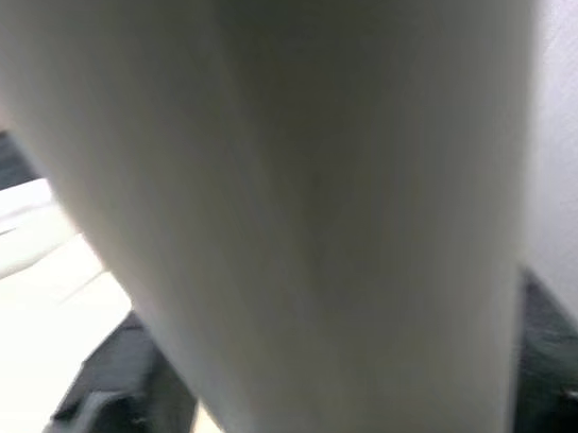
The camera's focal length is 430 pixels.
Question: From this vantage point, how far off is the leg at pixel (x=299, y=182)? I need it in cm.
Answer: 4.6cm

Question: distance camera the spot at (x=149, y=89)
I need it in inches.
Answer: 1.7in

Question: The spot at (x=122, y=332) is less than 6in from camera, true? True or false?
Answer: True

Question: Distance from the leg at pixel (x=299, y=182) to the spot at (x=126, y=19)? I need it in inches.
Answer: 0.9in

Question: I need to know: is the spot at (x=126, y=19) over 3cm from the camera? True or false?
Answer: True

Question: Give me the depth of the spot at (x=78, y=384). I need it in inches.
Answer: 2.5in

